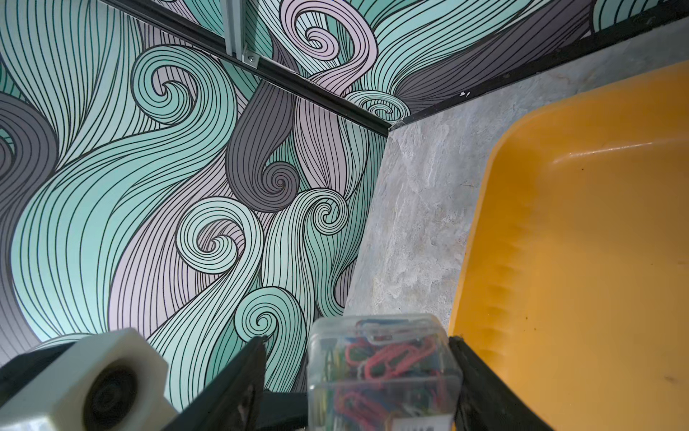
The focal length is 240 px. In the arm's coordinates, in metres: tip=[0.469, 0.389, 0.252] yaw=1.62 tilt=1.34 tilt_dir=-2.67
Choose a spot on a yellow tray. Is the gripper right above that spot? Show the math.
Yellow tray: pixel (570, 311)
Where the gripper would land: (614, 378)
Gap right in the picture: about -0.007 m
Gap up in the picture: about 0.048 m
Picture right, in the arm's axes = (cos(yaw), sin(yaw)) = (cos(1.62), sin(1.62)) = (-0.049, 0.999)
Picture up, in the arm's axes = (-sin(yaw), cos(yaw)) = (-0.999, -0.049)
Move = gap right * picture right + gap up * picture up = -0.007 * (-0.049, 0.999) + 0.048 * (-0.999, -0.049) = (-0.048, -0.009) m
Goal = tip + move = (0.469, 0.389) + (-0.048, -0.009) = (0.421, 0.380) m
Length of the move = sqrt((-0.048)^2 + (-0.009)^2) = 0.049 m
Lined up (within 0.02 m)? 0.049 >= 0.02, so no
